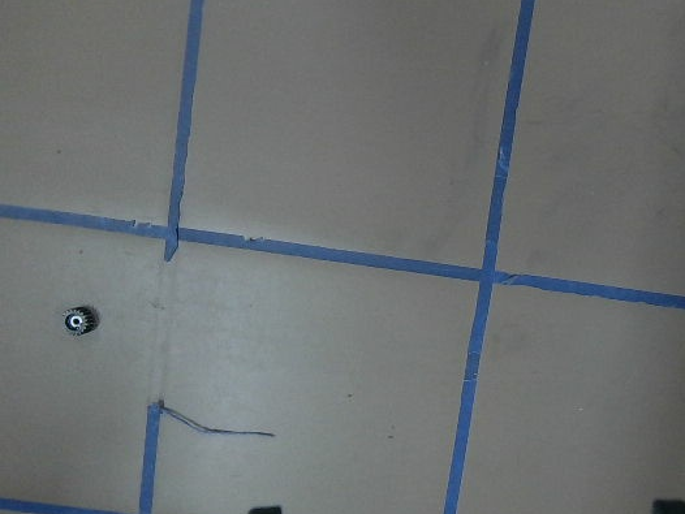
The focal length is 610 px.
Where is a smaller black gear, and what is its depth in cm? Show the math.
Location: (80, 319)
Endpoints: (64, 323), (97, 318)
Apparent size = √((97 − 64)² + (323 − 318)²) = 33 px
Physical size ≈ 2.5 cm
Depth = focal length × physical size / apparent size = 610 × 2.5 / 33 = 46.2 cm
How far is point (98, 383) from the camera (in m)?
0.483
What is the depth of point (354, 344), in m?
0.479
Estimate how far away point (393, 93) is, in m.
0.456
